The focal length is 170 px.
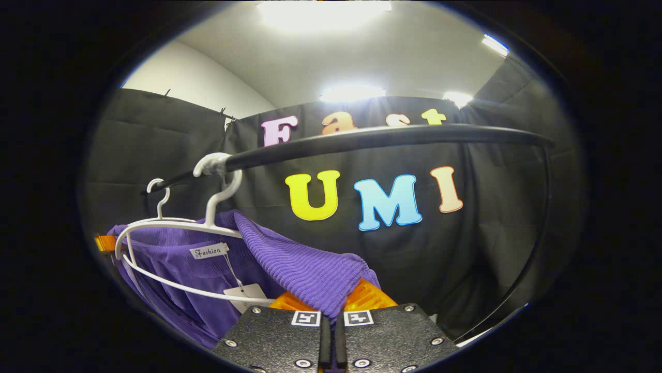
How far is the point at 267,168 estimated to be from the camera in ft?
3.340

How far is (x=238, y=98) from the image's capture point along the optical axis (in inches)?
65.82

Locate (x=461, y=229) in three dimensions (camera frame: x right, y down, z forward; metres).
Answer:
(0.776, 0.261, 0.742)

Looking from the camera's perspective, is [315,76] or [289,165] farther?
[315,76]

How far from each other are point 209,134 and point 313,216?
106.5cm

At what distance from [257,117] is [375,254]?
137.8cm

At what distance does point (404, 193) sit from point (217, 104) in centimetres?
206.8

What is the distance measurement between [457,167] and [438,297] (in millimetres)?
973

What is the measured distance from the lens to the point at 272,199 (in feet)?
3.187

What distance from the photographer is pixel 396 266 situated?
76.0 centimetres

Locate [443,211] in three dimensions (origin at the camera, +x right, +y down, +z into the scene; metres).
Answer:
(0.639, 0.133, 0.786)

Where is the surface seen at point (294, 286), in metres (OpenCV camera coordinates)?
(-0.022, 0.065, 0.082)

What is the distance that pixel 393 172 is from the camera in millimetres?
901

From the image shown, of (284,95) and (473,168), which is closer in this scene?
(473,168)

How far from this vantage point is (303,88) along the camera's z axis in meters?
2.353

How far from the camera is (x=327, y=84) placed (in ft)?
7.566

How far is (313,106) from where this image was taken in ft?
3.564

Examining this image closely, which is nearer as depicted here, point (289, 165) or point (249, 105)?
point (289, 165)

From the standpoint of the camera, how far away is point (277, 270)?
0.302 feet

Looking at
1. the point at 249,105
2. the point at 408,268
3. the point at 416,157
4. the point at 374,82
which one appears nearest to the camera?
the point at 408,268

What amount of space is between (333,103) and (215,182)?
1070 mm

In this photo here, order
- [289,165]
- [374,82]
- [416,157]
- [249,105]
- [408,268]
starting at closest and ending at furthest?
1. [408,268]
2. [416,157]
3. [289,165]
4. [249,105]
5. [374,82]

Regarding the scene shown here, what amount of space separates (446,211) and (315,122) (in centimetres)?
105.7
